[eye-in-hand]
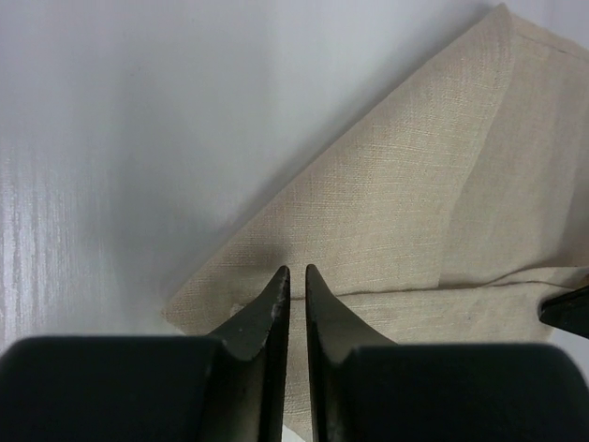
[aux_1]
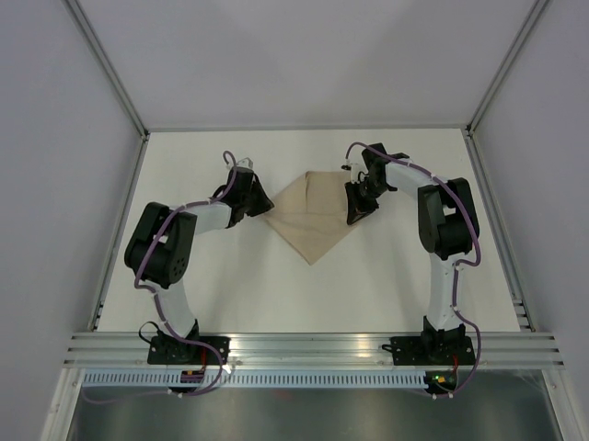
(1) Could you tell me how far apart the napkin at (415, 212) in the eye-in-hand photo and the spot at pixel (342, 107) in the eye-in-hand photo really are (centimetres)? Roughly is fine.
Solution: Somewhere around 7 cm.
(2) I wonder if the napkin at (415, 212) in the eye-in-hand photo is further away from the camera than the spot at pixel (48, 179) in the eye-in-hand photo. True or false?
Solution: true
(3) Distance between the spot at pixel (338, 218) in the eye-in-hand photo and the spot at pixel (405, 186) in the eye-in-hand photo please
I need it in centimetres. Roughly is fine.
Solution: Roughly 4 cm in a straight line.
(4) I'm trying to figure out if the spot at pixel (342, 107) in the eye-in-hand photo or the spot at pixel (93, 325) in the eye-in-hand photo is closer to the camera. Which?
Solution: The spot at pixel (93, 325) in the eye-in-hand photo.
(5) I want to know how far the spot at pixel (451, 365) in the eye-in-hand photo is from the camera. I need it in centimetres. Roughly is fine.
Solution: I'd estimate 3 cm.
